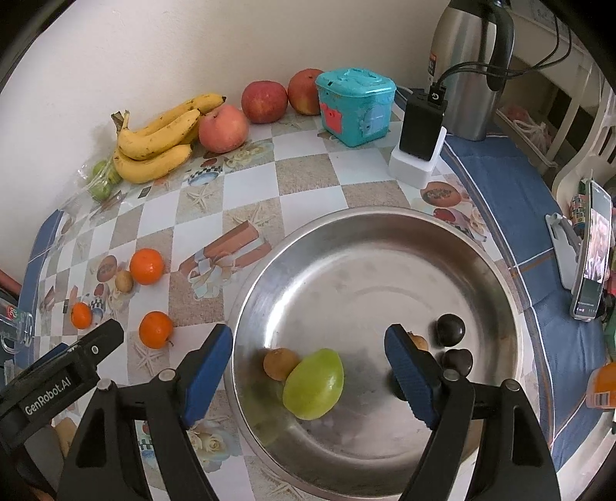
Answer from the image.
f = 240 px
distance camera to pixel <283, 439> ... 137 millimeters
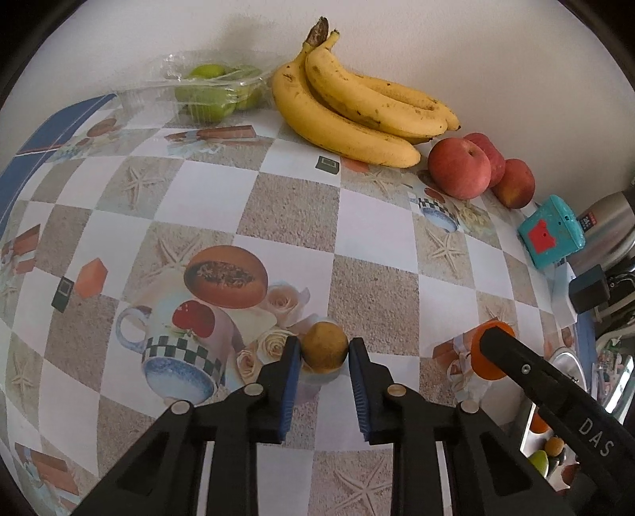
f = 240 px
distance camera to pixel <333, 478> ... 105 millimeters
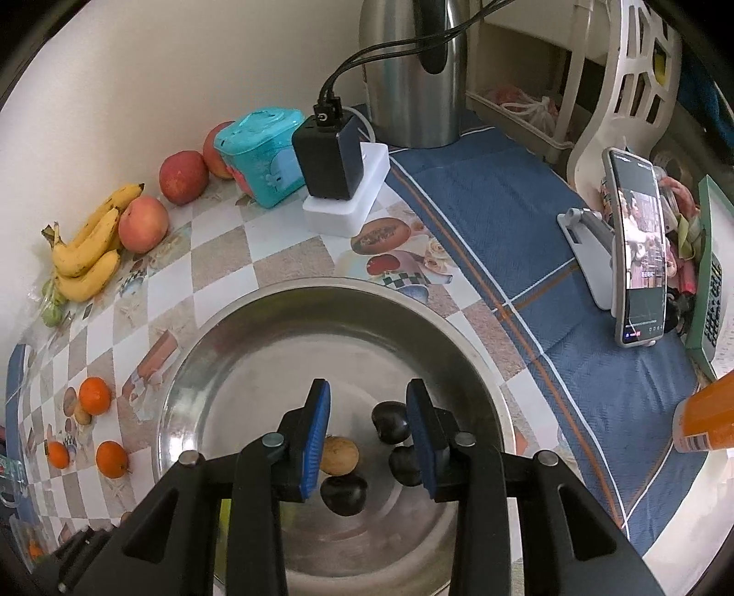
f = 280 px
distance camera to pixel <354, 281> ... 180 millimeters
